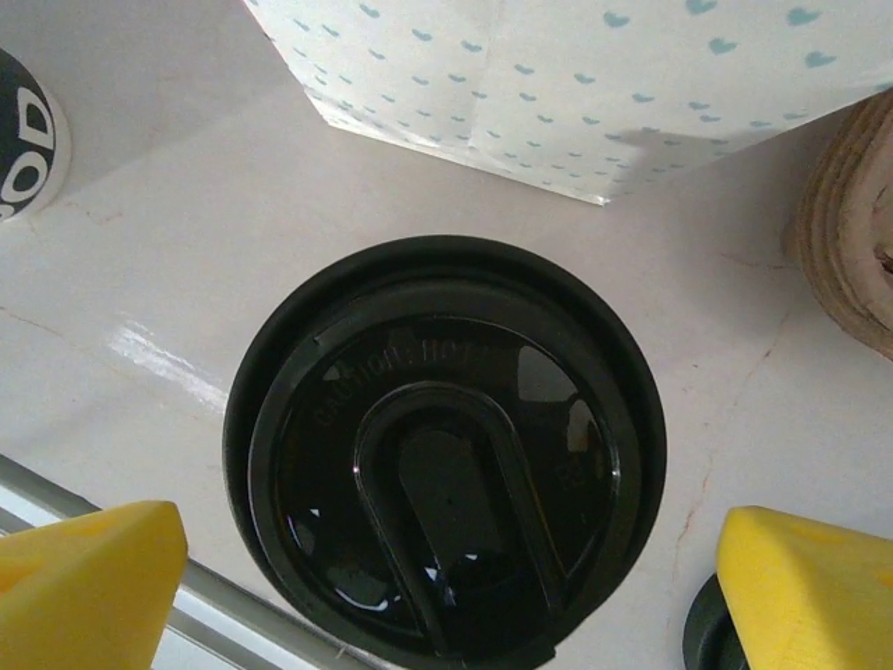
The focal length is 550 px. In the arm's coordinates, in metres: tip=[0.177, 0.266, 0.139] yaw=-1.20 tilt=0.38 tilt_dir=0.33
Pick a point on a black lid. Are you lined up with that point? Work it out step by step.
Black lid: pixel (444, 443)
Where the gripper would land: (451, 527)
Offset right in the picture: about -0.002 m
Offset up in the picture: about 0.015 m
Picture right, in the arm's axes = (cos(yaw), sin(yaw)) = (cos(-1.20), sin(-1.20)) = (0.362, -0.932)
Picture up, in the arm's axes = (-sin(yaw), cos(yaw)) = (0.932, 0.362)
Move = offset right * picture right + offset up * picture up = -0.002 * (0.362, -0.932) + 0.015 * (0.932, 0.362) = (0.013, 0.007) m
New position = tip + move = (0.177, 0.266) + (0.013, 0.007) = (0.190, 0.273) m
Length of the move = sqrt(0.013^2 + 0.007^2) = 0.015 m
Lined up (within 0.02 m)? 0.015 < 0.02, so yes
